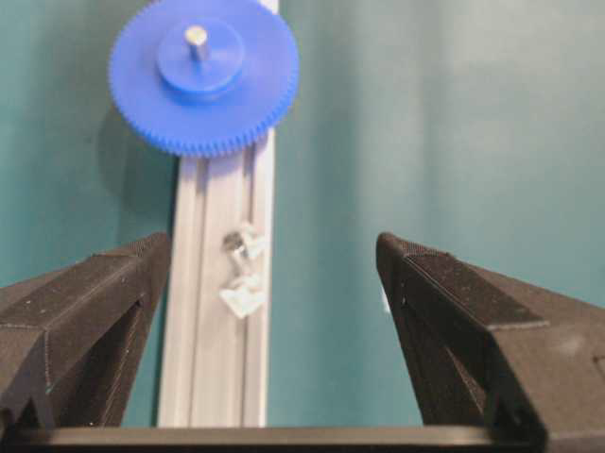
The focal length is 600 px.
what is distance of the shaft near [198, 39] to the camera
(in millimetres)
357 mm.
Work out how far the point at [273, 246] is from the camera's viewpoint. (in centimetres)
39.4 cm.
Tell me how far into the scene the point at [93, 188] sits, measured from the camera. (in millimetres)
411 mm.
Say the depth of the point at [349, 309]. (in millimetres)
379 mm.
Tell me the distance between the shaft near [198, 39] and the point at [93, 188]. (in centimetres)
12.9 cm.
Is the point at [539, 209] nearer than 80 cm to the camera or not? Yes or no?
Yes.
